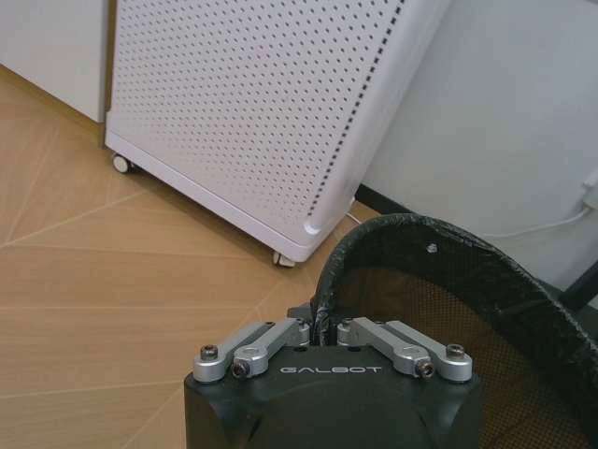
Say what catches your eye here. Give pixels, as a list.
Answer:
- bin (439,318)

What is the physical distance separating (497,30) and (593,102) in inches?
9.62

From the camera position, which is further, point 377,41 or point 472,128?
point 472,128

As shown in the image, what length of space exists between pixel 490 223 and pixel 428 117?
317mm

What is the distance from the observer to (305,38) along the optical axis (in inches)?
18.12

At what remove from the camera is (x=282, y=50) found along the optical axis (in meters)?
0.48

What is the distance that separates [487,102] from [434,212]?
0.30 meters

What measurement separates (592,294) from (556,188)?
0.802 ft

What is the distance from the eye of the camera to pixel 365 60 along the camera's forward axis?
0.43m

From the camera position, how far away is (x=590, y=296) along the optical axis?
0.71 m

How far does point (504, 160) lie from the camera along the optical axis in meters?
0.77

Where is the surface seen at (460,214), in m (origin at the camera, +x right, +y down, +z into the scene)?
(0.451, -0.032, 0.867)

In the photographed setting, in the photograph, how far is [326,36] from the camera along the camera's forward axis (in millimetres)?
445

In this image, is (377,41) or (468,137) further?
(468,137)

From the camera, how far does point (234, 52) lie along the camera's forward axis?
52.2 centimetres

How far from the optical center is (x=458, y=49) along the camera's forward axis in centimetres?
72.5

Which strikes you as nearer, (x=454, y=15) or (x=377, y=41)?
(x=377, y=41)

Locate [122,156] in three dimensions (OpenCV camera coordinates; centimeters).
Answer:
(-35.5, -14.8, 68.7)
